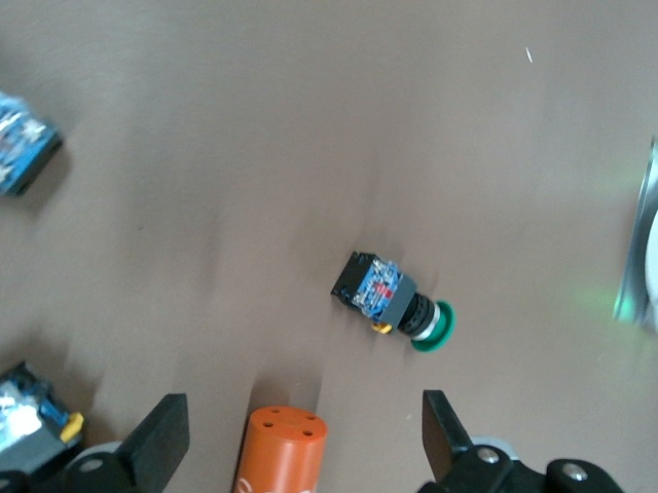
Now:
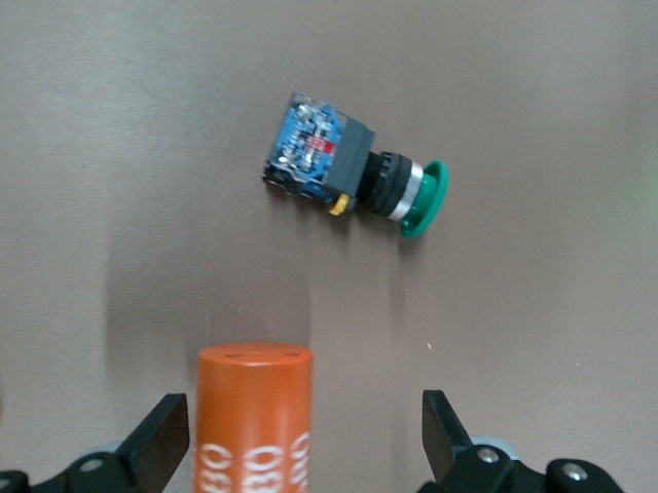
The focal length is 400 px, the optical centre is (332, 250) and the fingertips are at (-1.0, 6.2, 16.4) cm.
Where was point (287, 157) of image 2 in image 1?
[361, 299]
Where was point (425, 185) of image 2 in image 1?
[439, 323]
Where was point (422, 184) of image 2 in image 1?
[438, 322]
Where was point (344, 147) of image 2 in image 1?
[398, 295]
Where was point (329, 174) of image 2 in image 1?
[385, 312]
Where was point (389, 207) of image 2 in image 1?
[415, 333]
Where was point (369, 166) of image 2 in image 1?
[409, 307]
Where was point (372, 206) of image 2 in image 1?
[403, 331]
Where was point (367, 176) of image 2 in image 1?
[406, 313]
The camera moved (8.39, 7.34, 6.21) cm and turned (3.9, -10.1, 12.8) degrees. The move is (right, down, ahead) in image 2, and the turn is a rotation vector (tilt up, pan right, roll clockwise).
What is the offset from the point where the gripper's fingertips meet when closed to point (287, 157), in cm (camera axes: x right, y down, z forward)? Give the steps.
Same point in image 1: (361, 299)
Lens distortion: small
With the camera's turn undone = (361, 299) rotated by (-3.9, 10.1, -12.8) degrees = (448, 313)
Parallax in x = 448 - 287 = 161 px
Pixels from centre = 448 - 332 = 116 px
Depth = (focal length * move right - pixels from centre * move ahead) / parallax = (400 * 8.39 - 116 * 6.21) / 161 = (3356 - 720.36) / 161 = 2635.64 / 161 = 16.4 cm
Right of the camera = (x - centre x) * depth / focal length = (287 - 332) * 16.4 / 400 = -1.8 cm
Down from the camera = (y - centre y) * depth / focal length = (157 - 250) * 16.4 / 400 = -3.8 cm
Offset = (right, down, depth) - fingertips = (-1.8, -3.8, 16.4) - (-1.0, 6.2, 16.4) = (-0.8, -10.0, 0.0) cm
Would closing now pinch that exact spot? no
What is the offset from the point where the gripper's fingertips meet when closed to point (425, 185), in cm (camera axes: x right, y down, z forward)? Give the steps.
Same point in image 1: (439, 323)
Lens distortion: small
With the camera's turn undone = (439, 323) rotated by (-3.9, 10.1, -12.8) degrees = (539, 321)
Parallax in y = 321 - 185 = 136 px
Pixels from centre = 321 - 250 = 71 px
Depth = (focal length * move down - pixels from centre * move ahead) / parallax = (400 * 7.34 - 71 * 6.21) / 136 = (2936 - 440.91) / 136 = 2495.09 / 136 = 18.3 cm
Right of the camera = (x - centre x) * depth / focal length = (425 - 332) * 18.3 / 400 = 4.3 cm
Down from the camera = (y - centre y) * depth / focal length = (185 - 250) * 18.3 / 400 = -3.0 cm
Offset = (right, down, depth) - fingertips = (4.3, -3.0, 18.3) - (-1.0, 6.2, 16.4) = (5.3, -9.2, 1.9) cm
Would closing now pinch that exact spot? no
